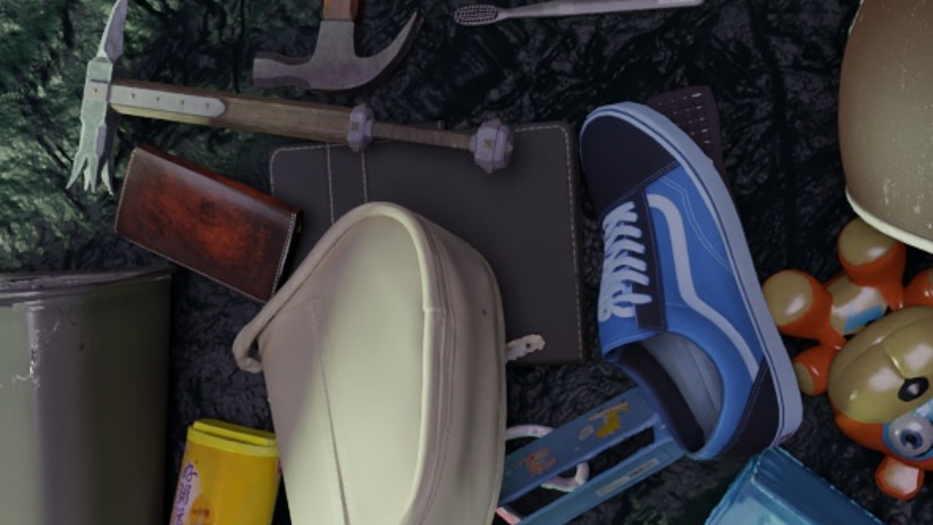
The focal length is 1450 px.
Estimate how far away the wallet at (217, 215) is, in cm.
96.7
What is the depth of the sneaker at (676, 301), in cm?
88.1
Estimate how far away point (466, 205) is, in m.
0.96
